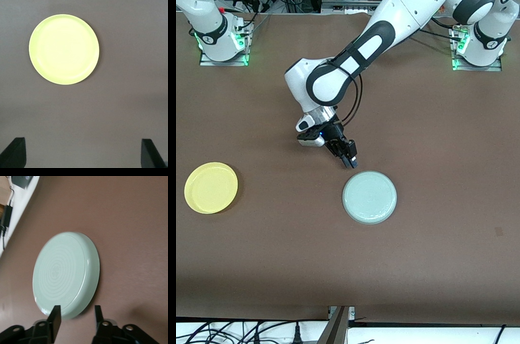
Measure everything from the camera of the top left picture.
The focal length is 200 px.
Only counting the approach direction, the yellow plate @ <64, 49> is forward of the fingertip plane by 37.3 cm.
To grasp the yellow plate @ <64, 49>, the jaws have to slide left.
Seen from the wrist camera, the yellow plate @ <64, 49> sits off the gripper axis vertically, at 7.8 cm up.
